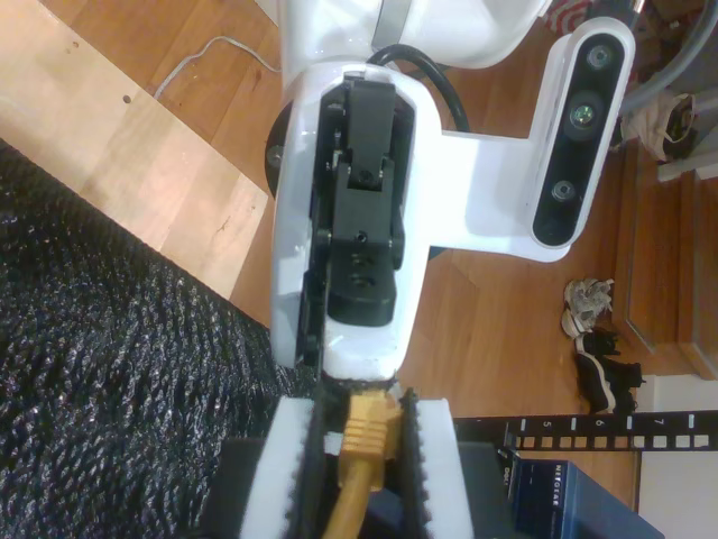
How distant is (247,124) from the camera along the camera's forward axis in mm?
2080

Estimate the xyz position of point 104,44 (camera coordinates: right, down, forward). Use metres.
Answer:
(-0.665, -0.564, 1.747)

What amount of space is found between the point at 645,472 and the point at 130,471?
12.949 ft

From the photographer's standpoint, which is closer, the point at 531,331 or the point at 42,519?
the point at 42,519

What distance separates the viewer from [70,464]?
1.524ft

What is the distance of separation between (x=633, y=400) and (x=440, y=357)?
5.967ft

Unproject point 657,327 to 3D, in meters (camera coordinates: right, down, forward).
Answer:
(1.687, 0.351, 3.994)

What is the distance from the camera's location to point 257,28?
216.7cm

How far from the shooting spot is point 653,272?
4084 mm

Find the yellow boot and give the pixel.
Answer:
(370, 427)

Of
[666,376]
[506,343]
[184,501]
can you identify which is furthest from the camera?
[666,376]

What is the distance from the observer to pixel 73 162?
61.3 cm

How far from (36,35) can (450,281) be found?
7.891 feet

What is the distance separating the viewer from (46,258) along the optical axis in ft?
1.536

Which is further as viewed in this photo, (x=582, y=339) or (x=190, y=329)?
(x=582, y=339)

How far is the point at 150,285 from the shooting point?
53.0 centimetres

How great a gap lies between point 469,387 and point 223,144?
1.517 m

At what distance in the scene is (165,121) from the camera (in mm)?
696
